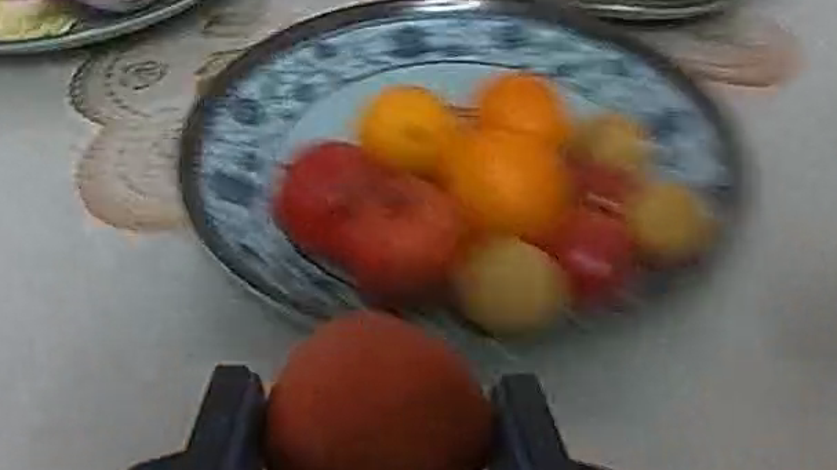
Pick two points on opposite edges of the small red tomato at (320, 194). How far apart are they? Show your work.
True size ≈ 3.1 cm
Edges: (295, 243), (347, 142)
Size in the image = √((347 - 295)² + (243 - 142)²) = 114 px
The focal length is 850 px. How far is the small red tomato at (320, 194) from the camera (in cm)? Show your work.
Depth = focal length · true size / size in the image = 850 · 3.1 / 114 = 23.1 cm
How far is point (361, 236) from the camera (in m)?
0.206
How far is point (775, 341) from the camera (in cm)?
21.2
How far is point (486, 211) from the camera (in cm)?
21.2
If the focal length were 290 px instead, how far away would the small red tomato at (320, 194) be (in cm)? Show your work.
Depth = focal length · true size / size in the image = 290 · 3.1 / 114 = 7.9 cm
